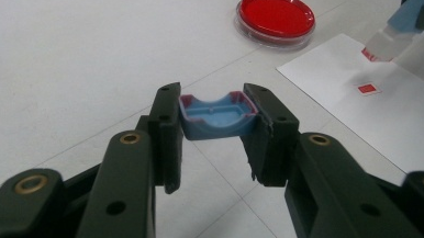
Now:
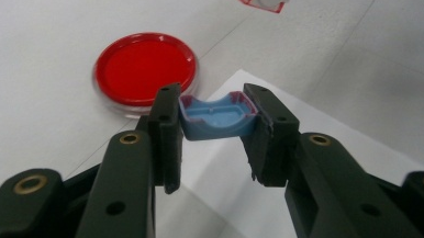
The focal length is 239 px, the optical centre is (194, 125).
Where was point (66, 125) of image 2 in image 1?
[216, 40]
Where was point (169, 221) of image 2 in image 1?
[294, 106]
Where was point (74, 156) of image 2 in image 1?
[224, 58]
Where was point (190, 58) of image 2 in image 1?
[310, 17]
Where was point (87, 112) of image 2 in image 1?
[230, 35]
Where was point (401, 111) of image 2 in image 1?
out of view
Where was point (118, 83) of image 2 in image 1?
[257, 19]
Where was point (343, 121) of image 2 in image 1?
out of view
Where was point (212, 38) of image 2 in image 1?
[319, 10]
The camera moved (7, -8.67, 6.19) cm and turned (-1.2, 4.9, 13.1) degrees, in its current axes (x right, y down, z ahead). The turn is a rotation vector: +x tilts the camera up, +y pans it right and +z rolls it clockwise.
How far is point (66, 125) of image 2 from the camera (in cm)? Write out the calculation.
Same point in image 1: (216, 40)
Lens distortion: small
Corrected for the turn = (216, 40) rotated by (1.2, -4.9, -13.1) degrees = (175, 34)
Disparity in x = 175 - 66 = 109 px
Pixels from centre = 175 - 194 = -19 px
Depth = (focal length * move right - pixels from centre * move ahead) / disparity = (239 * 7 - (-19) * 6.19) / 109 = (1673 - (-117.61)) / 109 = 1790.61 / 109 = 16.4 cm
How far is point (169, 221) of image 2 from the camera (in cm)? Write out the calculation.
Same point in image 1: (294, 106)
Lens distortion: small
Corrected for the turn = (294, 106) rotated by (1.2, -4.9, -13.1) degrees = (264, 82)
Disparity in y = 82 - 221 = -139 px
Pixels from centre = 82 - 125 = -43 px
Depth = (focal length * move down - pixels from centre * move ahead) / disparity = (239 * (-8.67) - (-43) * 6.19) / (-139) = (-2072.13 - (-266.17)) / (-139) = -1805.96 / (-139) = 13.0 cm
